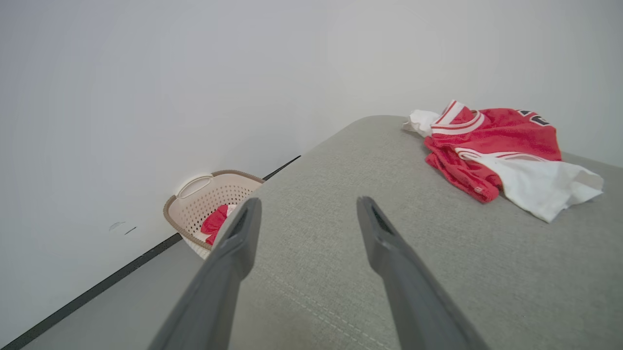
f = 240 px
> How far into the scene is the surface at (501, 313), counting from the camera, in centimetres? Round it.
19 cm
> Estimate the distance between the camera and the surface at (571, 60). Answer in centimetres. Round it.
46 cm
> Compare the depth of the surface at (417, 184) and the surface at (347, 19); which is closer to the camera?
the surface at (417, 184)
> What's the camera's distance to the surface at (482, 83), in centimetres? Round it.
56 cm
